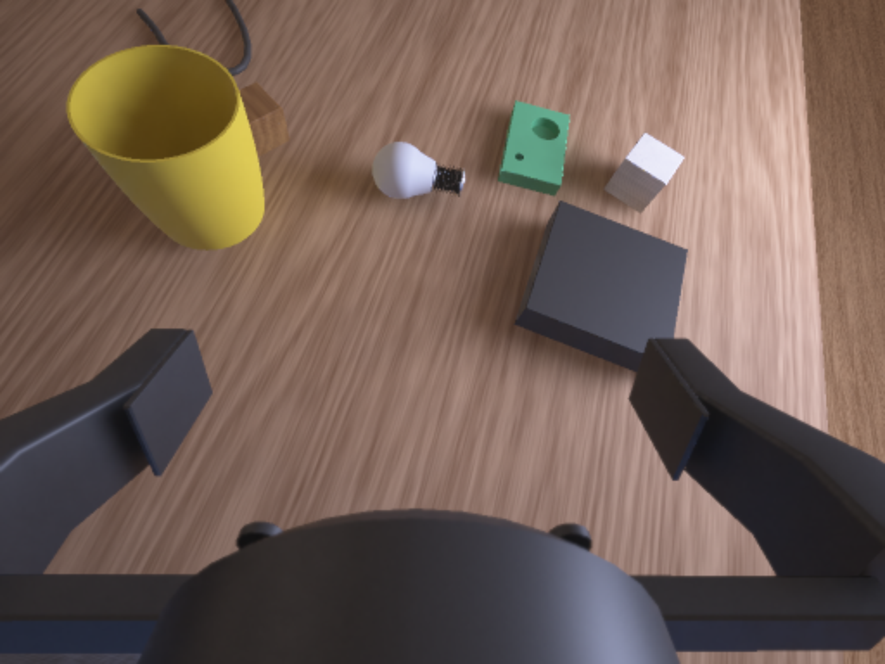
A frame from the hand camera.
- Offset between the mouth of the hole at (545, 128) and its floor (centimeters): 1 cm
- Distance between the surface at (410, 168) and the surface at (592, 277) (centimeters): 17 cm
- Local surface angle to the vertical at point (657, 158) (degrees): 90 degrees
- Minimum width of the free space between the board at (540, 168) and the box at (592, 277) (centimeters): 3 cm
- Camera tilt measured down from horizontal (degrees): 66 degrees
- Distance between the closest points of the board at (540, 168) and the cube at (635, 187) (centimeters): 5 cm
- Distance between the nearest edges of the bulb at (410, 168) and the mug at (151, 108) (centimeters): 9 cm
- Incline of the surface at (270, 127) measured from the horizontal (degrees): 90 degrees
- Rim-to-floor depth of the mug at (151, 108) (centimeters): 10 cm
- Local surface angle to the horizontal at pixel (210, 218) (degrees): 86 degrees
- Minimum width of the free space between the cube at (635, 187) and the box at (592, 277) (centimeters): 5 cm
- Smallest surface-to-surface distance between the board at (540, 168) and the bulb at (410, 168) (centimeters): 4 cm
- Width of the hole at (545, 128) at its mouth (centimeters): 3 cm
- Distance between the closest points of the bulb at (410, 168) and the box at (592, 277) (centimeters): 8 cm
